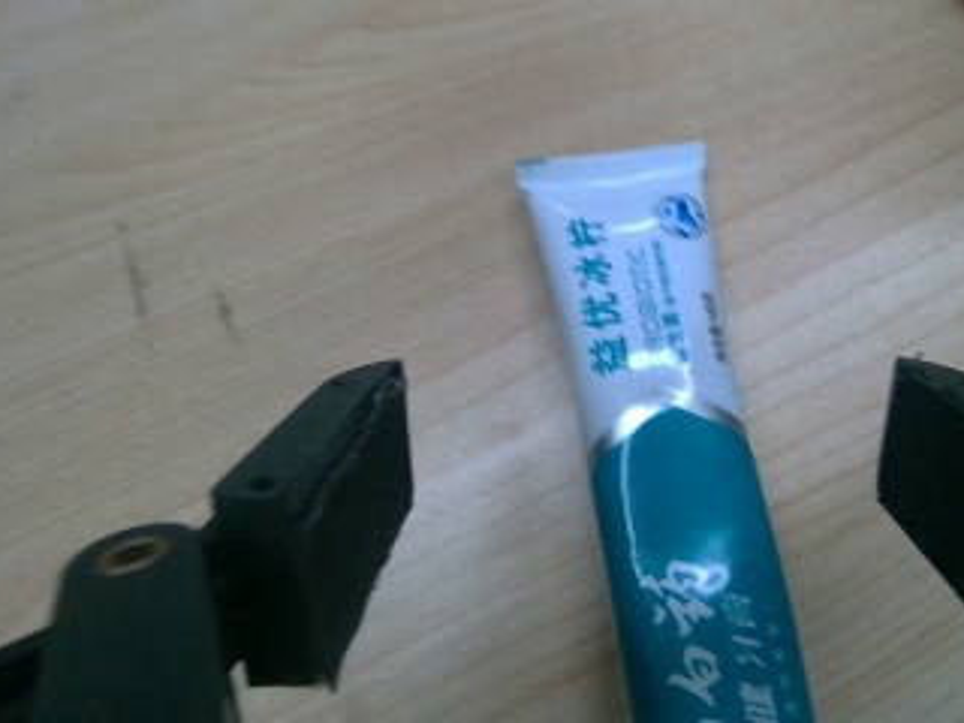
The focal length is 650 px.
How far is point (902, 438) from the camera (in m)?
0.09
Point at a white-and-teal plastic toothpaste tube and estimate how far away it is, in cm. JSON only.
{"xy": [709, 652], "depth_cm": 11.5}
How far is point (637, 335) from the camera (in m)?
0.14
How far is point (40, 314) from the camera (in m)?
0.17
